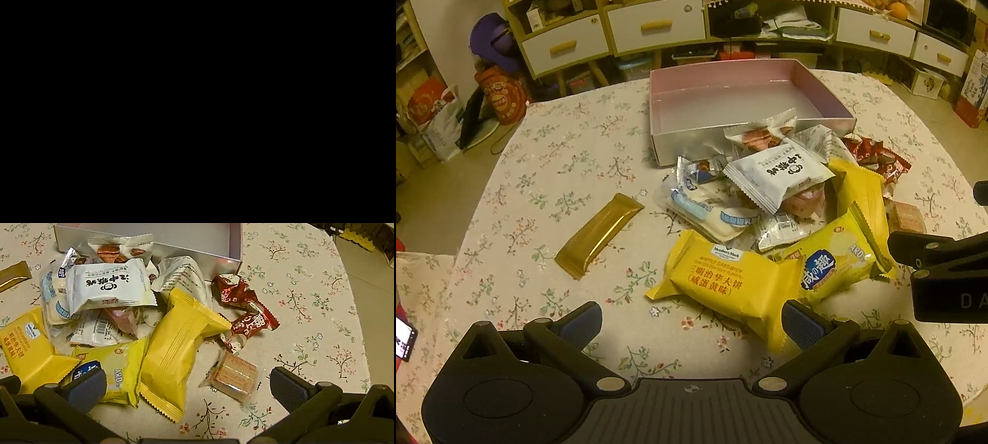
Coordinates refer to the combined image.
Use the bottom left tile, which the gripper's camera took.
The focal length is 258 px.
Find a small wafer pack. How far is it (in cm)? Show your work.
Location: (233, 375)
Edges: (213, 368), (256, 387)
Apparent span = √((256 − 213)² + (387 − 368)²) = 47 px
Physical span ≈ 4.7 cm
Distance from the camera = focal length × physical span ÷ apparent span = 258 × 4.7 ÷ 47 = 25.8 cm
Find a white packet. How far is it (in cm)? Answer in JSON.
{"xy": [107, 286], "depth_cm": 22.9}
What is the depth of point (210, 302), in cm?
31.1
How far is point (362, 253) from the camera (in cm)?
112.1
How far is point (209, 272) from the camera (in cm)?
32.7
